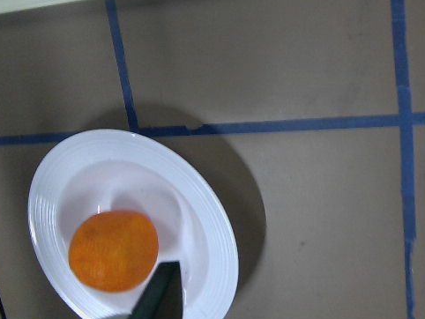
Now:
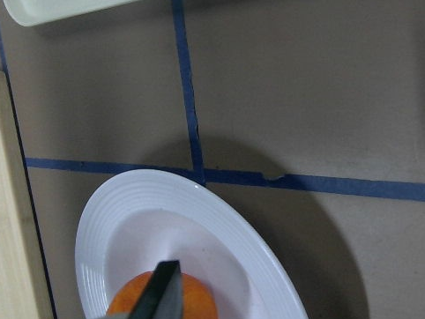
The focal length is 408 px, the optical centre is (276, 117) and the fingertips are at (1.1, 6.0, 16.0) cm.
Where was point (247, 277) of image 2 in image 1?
[178, 203]
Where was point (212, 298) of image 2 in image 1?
[151, 225]
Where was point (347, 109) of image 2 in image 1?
[243, 77]
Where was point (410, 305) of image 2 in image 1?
[290, 200]
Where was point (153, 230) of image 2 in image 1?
[100, 181]
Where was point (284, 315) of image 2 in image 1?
[211, 218]
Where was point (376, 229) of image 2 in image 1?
[265, 153]
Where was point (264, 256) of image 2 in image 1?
[194, 179]
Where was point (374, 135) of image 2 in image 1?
[261, 92]
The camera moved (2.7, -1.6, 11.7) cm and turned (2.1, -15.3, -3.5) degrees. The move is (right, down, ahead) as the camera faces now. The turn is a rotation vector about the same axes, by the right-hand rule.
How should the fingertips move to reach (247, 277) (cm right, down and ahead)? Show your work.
In image 1: (178, 203)
Lens distortion: small
With the camera's turn undone = (178, 203) rotated by (-2.1, 15.3, 3.5) degrees = (283, 213)
Shift in y = 213 - 277 = -64 px
Pixels from centre = 213 - 117 = 96 px
Depth = (focal length · move down - pixels from centre · move ahead) / shift = (408 · (-1.6) - 96 · 11.7) / (-64) = (-652.8 - 1123.2) / (-64) = -1776 / (-64) = 27.8 cm
Right of the camera = (x - centre x) · depth / focal length = (247 - 276) · 27.8 / 408 = -2.0 cm
Down from the camera = (y - centre y) · depth / focal length = (277 - 117) · 27.8 / 408 = 10.9 cm
Offset = (right, down, depth) - fingertips = (-2.0, 10.9, 27.8) - (1.1, 6.0, 16.0) = (-3.1, 4.9, 11.8) cm
Between the fingers? no
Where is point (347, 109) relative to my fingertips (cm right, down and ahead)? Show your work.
In image 1: (243, 77)
Lens distortion: small
With the camera's turn undone = (243, 77) rotated by (-2.1, 15.3, 3.5) degrees = (355, 93)
Shift in y = 93 - 109 = -16 px
Pixels from centre = 93 - 117 = -24 px
Depth = (focal length · move down - pixels from centre · move ahead) / shift = (408 · (-1.6) - (-24) · 11.7) / (-16) = (-652.8 - (-280.8)) / (-16) = -372 / (-16) = 23.2 cm
Right of the camera = (x - centre x) · depth / focal length = (347 - 276) · 23.2 / 408 = 4.0 cm
Down from the camera = (y - centre y) · depth / focal length = (109 - 117) · 23.2 / 408 = -0.5 cm
Offset = (right, down, depth) - fingertips = (4.0, -0.5, 23.2) - (1.1, 6.0, 16.0) = (2.9, -6.5, 7.2) cm
Between the fingers? no
